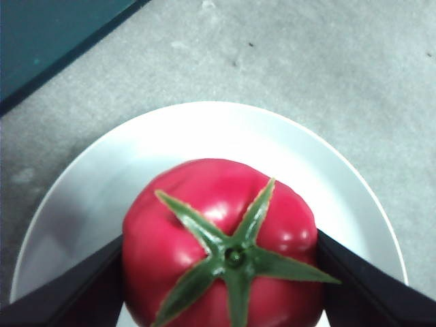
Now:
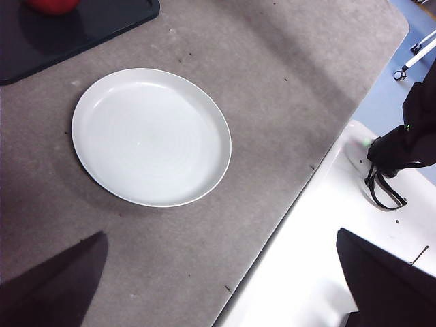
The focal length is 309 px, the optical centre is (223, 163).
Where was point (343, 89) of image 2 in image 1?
out of view
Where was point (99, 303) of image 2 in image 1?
out of view
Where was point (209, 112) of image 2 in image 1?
[323, 172]
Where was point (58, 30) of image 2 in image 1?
out of view
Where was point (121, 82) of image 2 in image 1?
[124, 151]
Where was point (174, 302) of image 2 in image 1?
out of view
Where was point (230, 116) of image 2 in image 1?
[358, 161]
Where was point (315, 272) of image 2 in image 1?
out of view
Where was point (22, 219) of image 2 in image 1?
out of view
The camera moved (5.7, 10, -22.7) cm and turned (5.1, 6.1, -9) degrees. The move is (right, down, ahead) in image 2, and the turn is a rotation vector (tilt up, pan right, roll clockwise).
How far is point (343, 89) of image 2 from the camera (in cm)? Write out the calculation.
In image 1: out of view, so can't triangulate
Depth ≈ 57.7 cm
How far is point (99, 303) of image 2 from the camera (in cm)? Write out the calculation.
In image 1: out of view, so can't triangulate
Depth ≈ 29.0 cm
